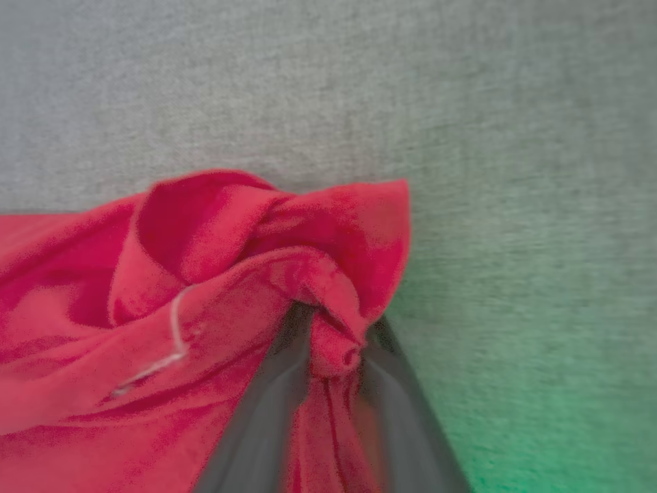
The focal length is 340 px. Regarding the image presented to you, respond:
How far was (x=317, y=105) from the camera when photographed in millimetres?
98

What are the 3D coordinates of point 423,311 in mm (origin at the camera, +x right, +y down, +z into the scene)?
(24, 16, 83)

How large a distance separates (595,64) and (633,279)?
5.1 cm

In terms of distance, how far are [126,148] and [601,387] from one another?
0.151 m

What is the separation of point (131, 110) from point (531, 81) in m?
0.122

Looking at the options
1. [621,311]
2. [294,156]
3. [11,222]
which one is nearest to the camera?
[621,311]

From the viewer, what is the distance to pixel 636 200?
7.3 cm

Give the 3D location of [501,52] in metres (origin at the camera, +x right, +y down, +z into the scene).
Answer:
(0.043, -0.048, 0.086)

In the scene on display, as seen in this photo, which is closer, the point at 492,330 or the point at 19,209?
the point at 492,330

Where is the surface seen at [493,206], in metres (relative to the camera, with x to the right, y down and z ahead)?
(0.039, -0.010, 0.081)

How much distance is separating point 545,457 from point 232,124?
0.120 metres

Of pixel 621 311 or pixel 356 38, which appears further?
pixel 356 38

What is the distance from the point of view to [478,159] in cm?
8.4

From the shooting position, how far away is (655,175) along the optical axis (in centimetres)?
7.3

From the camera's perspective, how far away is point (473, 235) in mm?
82

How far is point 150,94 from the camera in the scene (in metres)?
0.117

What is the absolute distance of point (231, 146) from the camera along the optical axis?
104 mm

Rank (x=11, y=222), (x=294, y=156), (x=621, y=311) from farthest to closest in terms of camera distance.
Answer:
(x=11, y=222), (x=294, y=156), (x=621, y=311)

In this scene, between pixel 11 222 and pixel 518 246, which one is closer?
pixel 518 246

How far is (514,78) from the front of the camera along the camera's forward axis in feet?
0.276

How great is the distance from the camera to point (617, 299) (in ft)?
0.234
